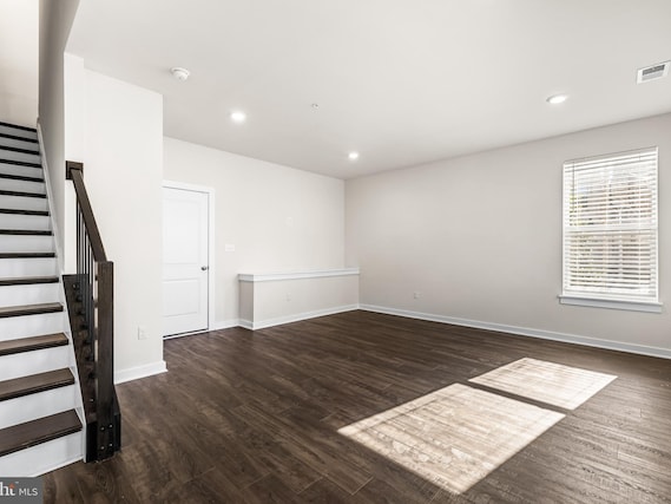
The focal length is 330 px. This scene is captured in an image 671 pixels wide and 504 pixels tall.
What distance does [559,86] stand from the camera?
3013mm

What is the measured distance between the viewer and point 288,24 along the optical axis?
221 centimetres

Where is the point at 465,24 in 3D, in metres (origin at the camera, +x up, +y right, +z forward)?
(1.51, 0.86, 2.20)

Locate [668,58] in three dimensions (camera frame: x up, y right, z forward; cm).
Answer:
(151, 259, 256)

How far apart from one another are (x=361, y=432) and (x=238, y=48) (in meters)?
2.86

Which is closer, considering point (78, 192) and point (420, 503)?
point (420, 503)

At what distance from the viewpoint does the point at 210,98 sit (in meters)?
3.28

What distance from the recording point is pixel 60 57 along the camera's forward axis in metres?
2.66

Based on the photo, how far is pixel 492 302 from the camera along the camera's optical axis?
16.1 ft

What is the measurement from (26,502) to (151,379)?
149 centimetres

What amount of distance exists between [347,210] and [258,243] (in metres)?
2.24

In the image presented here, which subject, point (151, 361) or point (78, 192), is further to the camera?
point (151, 361)

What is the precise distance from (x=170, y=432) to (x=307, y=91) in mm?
2969

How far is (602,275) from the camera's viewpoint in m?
4.03

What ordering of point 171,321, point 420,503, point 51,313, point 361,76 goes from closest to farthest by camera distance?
point 420,503 < point 51,313 < point 361,76 < point 171,321

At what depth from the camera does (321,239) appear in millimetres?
6534

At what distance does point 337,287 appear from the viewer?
6355 millimetres

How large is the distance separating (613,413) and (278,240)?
4.73 metres

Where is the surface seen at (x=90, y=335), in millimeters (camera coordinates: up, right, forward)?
(-511, -1497, 2037)

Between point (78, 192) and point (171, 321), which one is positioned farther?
point (171, 321)

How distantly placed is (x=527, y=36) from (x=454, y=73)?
599 mm

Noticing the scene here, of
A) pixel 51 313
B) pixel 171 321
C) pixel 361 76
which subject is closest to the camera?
pixel 51 313

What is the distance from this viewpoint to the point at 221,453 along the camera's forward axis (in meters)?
1.94
